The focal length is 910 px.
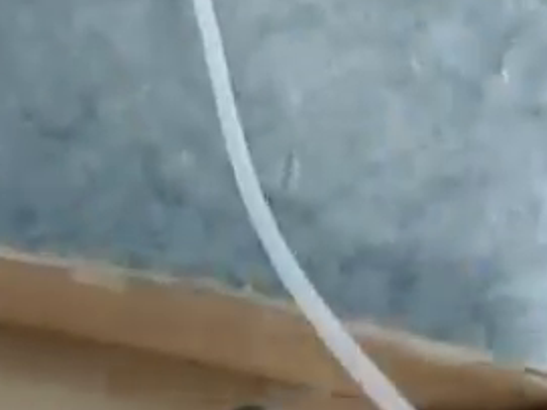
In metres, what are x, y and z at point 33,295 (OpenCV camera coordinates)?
(-0.036, 0.014, 0.140)

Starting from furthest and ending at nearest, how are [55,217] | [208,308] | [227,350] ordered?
[55,217] > [227,350] > [208,308]

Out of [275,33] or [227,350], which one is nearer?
[227,350]

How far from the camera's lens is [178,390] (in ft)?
0.519

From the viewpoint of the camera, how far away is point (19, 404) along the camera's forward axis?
0.160m

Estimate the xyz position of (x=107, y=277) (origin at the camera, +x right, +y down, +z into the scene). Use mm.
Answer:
(-22, 10, 125)

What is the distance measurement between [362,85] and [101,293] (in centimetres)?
7.0

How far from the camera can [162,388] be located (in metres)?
0.159

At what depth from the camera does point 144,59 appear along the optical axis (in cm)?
17.7

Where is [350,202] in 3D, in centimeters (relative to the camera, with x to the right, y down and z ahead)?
(1.4, 0.0, 16.8)

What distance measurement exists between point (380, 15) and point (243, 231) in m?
0.050

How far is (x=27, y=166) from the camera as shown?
0.173 meters

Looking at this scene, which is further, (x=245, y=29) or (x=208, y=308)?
(x=245, y=29)

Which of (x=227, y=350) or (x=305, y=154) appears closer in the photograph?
(x=227, y=350)

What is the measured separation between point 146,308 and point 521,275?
70 millimetres

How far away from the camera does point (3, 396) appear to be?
160 mm

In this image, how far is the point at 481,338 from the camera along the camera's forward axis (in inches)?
6.28

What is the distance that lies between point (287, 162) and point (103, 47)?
4.1 centimetres

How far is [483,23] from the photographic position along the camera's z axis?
176 millimetres

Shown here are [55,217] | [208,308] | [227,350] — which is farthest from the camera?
[55,217]

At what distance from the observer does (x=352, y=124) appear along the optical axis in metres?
0.172

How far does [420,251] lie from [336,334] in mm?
45

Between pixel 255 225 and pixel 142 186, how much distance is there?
22mm
